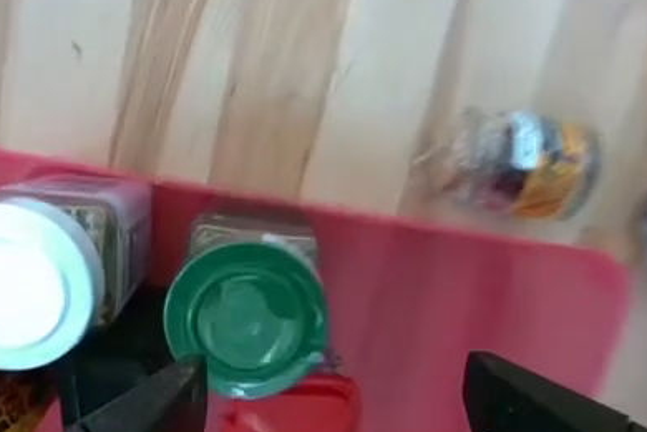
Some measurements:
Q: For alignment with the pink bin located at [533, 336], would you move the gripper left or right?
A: Right!
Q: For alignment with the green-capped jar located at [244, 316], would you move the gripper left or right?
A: Left!
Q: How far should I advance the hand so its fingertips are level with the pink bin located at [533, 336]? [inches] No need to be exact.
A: The pink bin located at [533, 336]: 6 inches.
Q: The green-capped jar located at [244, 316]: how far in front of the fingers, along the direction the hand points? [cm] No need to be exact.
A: It's 3 centimetres.
